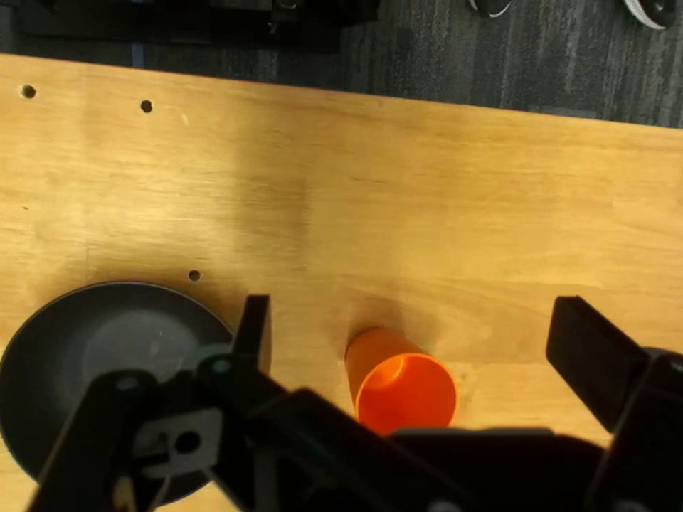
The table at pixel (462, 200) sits 44 centimetres from the camera.
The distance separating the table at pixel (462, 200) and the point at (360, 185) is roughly 9 centimetres.
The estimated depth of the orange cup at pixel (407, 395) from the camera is 44 centimetres.
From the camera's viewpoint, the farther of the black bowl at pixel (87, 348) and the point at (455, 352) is the point at (455, 352).
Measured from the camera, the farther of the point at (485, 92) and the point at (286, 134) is the point at (485, 92).
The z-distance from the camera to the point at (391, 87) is 120 centimetres.
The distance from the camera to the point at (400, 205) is 43 centimetres.
